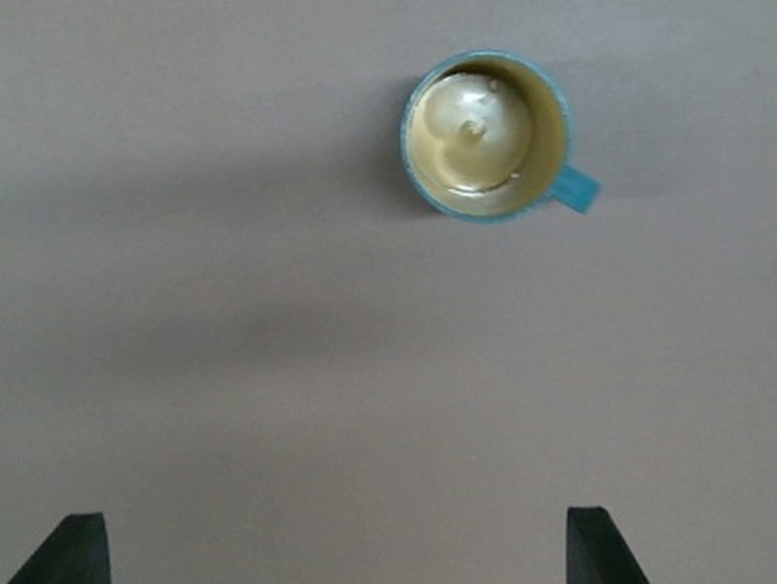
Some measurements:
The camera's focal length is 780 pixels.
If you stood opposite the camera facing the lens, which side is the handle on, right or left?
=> left
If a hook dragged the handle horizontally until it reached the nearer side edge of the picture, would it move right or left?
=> right
